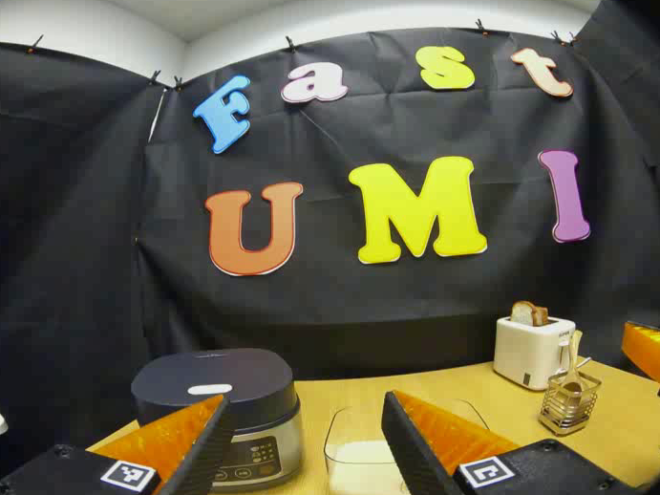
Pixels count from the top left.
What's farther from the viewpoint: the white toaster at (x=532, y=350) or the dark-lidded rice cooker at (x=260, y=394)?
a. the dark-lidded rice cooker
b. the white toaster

b.

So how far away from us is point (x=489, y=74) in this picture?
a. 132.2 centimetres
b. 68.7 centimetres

b.

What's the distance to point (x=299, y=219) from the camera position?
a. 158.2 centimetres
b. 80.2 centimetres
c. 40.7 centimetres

b.

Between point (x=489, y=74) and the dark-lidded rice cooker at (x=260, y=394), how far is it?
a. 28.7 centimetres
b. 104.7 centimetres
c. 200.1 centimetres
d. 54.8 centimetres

b.

